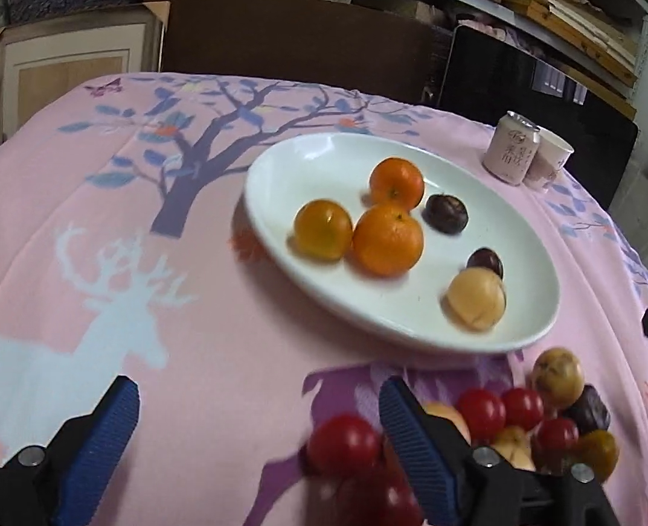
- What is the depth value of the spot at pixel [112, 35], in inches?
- 32.5 in.
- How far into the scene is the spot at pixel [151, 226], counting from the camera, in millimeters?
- 241 mm.
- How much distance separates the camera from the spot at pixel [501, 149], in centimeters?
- 45.1 cm.
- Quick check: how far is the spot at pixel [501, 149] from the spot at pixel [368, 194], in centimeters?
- 26.0 cm.
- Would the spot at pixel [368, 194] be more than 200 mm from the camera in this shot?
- Yes.
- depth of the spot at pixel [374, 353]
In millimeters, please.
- 210 mm.
